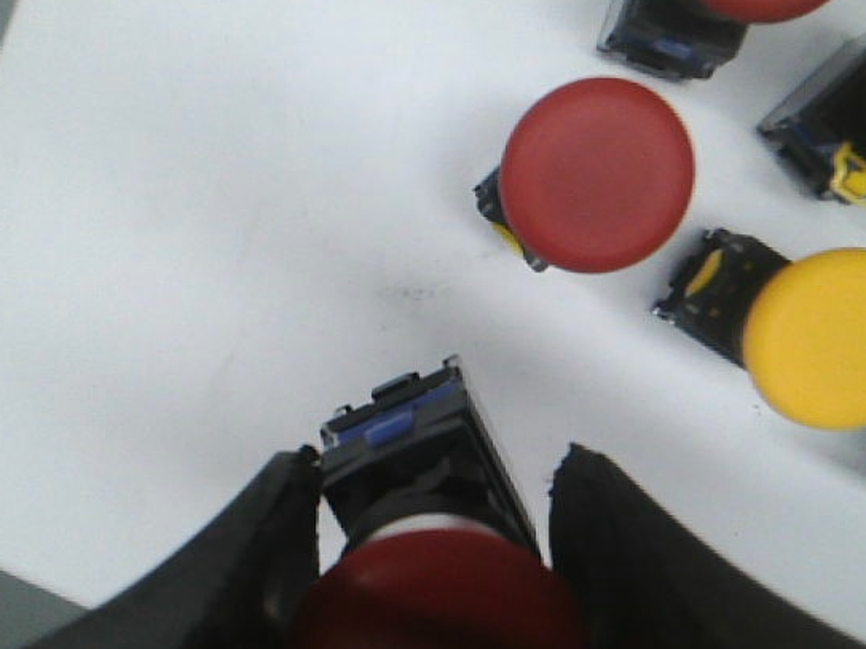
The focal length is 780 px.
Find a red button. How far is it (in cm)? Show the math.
Pixel: (598, 166)
Endpoints: (499, 175), (694, 175)
Size in the image = 694 - 499 = 195 px
Physical size ≈ 3.8 cm
Distance = focal length * physical size / size in the image = 780 * 3.8 / 195 = 15.2 cm
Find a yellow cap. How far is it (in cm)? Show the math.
Pixel: (842, 329)
Endpoints: (842, 249), (842, 428)
Size in the image = 428 - 249 = 179 px
Physical size ≈ 3.7 cm
Distance = focal length * physical size / size in the image = 780 * 3.7 / 179 = 16.1 cm
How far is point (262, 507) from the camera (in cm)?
9.7
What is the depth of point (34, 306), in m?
0.239
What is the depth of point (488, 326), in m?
0.238
